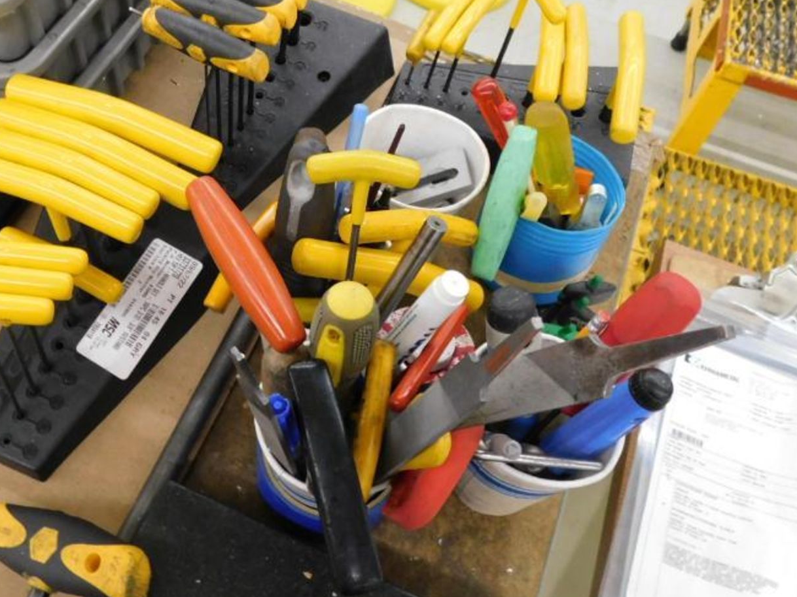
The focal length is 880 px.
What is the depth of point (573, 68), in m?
0.559
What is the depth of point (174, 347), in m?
0.560
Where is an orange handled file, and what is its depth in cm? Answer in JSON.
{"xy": [245, 265], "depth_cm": 41.0}
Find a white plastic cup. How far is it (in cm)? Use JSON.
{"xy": [521, 486], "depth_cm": 42.6}
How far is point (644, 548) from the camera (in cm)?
48.7
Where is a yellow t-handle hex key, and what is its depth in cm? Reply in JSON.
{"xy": [120, 119], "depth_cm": 49.8}
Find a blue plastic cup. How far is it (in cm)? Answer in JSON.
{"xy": [563, 247], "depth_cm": 49.8}
